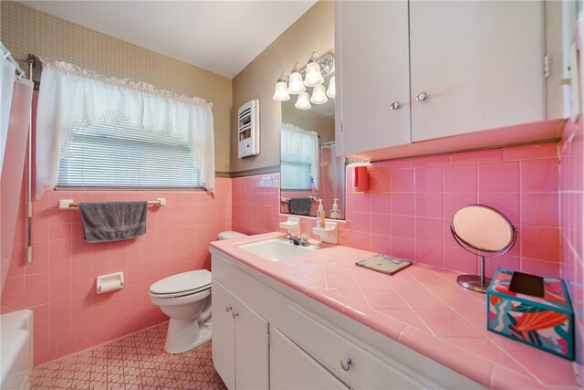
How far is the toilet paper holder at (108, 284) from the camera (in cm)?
167.6
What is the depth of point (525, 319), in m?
0.459
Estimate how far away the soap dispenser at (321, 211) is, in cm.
135.2
